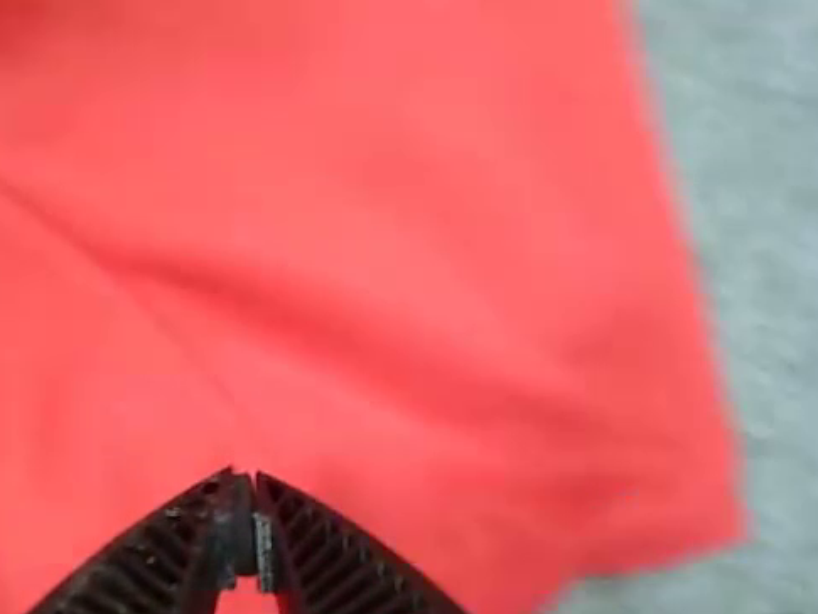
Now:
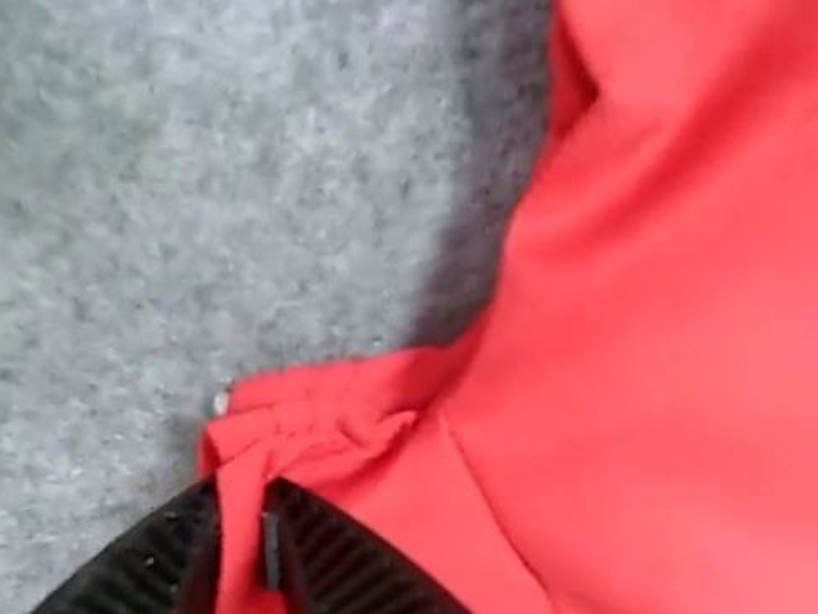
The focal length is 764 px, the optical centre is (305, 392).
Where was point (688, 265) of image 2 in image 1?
out of view
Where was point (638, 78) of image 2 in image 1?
out of view
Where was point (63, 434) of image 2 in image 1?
out of view
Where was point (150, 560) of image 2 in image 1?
on the gripper
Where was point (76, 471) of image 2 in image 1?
out of view
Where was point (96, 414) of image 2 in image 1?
out of view
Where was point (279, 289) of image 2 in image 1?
out of view
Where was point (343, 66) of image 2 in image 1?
out of view
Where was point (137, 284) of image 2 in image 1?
out of view
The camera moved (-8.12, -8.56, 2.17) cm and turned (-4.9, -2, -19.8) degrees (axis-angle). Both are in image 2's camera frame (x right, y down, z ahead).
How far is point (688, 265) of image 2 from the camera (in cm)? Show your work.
Match in image 1: out of view, so can't triangulate
Estimated depth ≈ 11.2 cm
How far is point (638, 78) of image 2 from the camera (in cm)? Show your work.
Match in image 1: out of view, so can't triangulate
Estimated depth ≈ 10.0 cm
